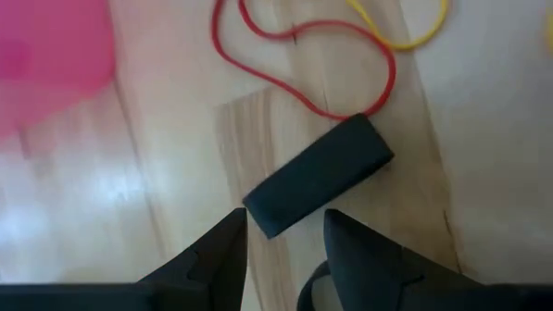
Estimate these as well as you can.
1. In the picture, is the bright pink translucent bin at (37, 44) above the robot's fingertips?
yes
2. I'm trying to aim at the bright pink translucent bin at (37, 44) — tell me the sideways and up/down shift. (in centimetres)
left 10.4 cm, up 6.2 cm
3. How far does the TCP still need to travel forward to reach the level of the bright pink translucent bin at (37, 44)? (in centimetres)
roughly 4.0 cm
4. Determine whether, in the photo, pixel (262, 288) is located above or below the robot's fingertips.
below
